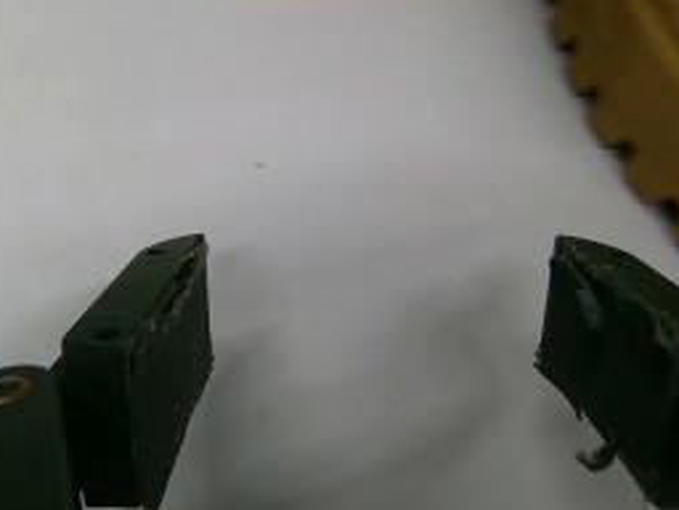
Between pixel <54, 298> and pixel <181, 91>, which is at greater depth?
Answer: pixel <181, 91>
From this vantage point, how far off is pixel <340, 402>, in centimeters?
Answer: 11.9
How much distance separates the camera from pixel <200, 81>, in centimeters?
Answer: 15.5
Please compare pixel <237, 386> and pixel <590, 81> and say which is nearer to the camera.
Answer: pixel <237, 386>
Please report the distance between the lens and pixel <531, 309>. I need it in centimeters.
Answer: 13.6
Determine the distance from pixel <181, 91> to pixel <340, 402>. I need it in centimeters.
Answer: 9.1
